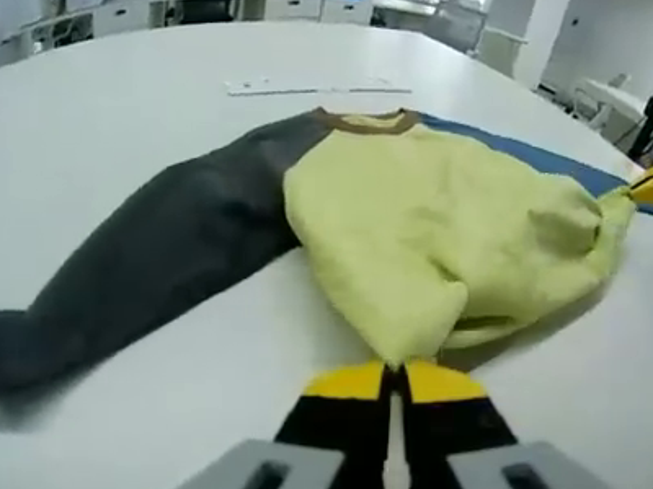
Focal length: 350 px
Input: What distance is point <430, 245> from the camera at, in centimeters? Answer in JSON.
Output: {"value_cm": 17}
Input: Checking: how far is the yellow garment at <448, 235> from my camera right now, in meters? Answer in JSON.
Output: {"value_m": 0.18}
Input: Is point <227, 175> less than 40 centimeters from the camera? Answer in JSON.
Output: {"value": true}
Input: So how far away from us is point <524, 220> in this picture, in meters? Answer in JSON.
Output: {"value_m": 0.19}
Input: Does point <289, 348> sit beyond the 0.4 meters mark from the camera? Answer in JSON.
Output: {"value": false}
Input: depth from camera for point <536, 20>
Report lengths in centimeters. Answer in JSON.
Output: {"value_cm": 297}
